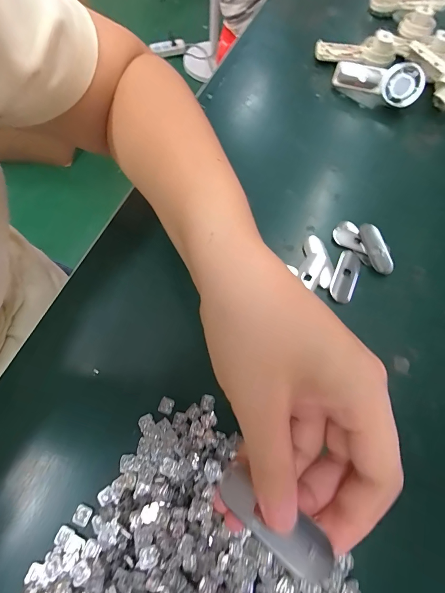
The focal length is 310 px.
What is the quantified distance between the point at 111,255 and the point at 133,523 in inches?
8.42

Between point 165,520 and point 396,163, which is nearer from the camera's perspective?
point 165,520

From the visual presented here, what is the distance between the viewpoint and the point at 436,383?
24.3 cm

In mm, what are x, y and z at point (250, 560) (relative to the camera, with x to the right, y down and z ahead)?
(17, 162, 192)

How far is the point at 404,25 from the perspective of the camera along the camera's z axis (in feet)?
1.347

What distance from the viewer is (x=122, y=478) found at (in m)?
0.208

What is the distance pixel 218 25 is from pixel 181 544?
1.727m

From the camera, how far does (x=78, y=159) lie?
115.0 centimetres

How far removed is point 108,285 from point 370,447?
26.0 centimetres

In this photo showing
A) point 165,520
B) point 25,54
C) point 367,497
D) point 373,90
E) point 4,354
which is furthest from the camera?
point 373,90

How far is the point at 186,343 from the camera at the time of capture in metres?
0.323

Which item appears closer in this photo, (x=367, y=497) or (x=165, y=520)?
(x=367, y=497)

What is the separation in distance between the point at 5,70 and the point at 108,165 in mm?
1082

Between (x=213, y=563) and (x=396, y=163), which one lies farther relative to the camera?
(x=396, y=163)

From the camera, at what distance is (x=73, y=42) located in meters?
0.197

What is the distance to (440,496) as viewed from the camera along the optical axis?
0.679ft

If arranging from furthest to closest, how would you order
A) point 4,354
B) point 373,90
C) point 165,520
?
point 373,90 > point 4,354 > point 165,520

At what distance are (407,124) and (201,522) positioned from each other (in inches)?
17.39

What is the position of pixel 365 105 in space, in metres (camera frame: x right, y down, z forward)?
(0.171, -0.229, 0.375)

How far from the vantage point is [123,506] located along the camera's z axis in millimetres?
198

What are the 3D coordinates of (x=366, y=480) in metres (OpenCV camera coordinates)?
(0.055, 0.071, 0.120)

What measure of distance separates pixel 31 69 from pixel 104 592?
0.302 metres

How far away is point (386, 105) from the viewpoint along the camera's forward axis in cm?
36.4
